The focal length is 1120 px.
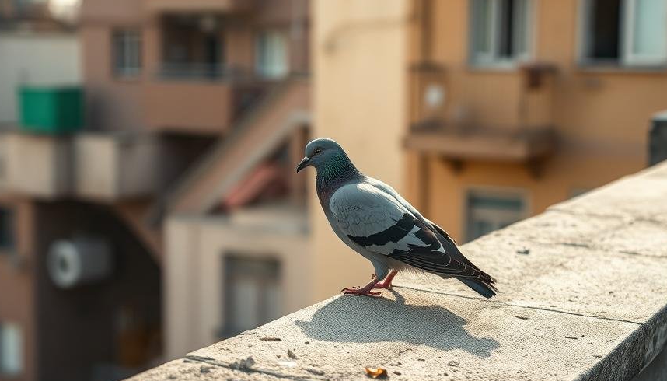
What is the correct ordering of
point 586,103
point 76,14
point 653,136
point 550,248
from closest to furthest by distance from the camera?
point 550,248, point 653,136, point 586,103, point 76,14

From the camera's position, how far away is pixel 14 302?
78.9ft

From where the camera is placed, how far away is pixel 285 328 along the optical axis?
2.81 metres

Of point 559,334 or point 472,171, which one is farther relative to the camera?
point 472,171

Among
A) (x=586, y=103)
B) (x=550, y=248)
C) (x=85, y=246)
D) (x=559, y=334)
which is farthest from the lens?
(x=85, y=246)

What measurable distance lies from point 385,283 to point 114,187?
1906cm

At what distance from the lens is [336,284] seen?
56.7ft

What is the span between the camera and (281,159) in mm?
22313

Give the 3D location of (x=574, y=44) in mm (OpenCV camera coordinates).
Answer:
(3241, -1958, 14933)

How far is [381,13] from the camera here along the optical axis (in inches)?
644

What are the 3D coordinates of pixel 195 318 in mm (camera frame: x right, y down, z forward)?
(-2495, 2315, 20311)

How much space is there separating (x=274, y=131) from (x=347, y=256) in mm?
3261

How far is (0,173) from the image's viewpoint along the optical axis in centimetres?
2373

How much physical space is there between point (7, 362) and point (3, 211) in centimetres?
329

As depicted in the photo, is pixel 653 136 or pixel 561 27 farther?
pixel 561 27

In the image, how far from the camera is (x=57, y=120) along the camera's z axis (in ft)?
75.7

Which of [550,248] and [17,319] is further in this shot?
[17,319]

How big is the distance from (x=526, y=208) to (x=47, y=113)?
37.9 ft

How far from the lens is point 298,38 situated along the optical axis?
21.6 meters

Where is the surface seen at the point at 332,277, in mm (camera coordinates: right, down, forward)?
(-17, 1357, 17340)

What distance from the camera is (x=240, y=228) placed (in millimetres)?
19378

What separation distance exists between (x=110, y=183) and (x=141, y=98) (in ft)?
8.31

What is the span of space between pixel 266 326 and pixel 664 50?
12.7 metres
